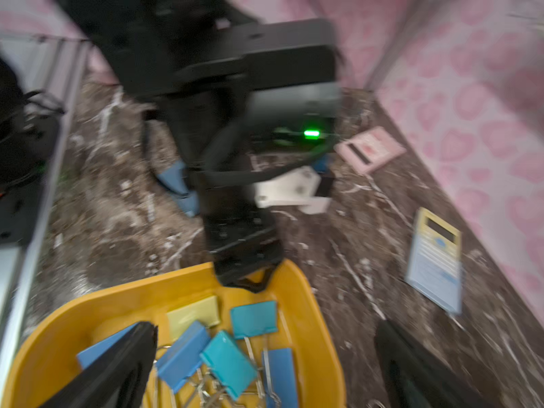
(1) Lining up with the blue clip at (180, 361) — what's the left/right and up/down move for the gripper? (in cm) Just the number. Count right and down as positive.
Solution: (-7.9, 13.1)
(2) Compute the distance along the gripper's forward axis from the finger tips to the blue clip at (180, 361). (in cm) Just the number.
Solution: 6.7
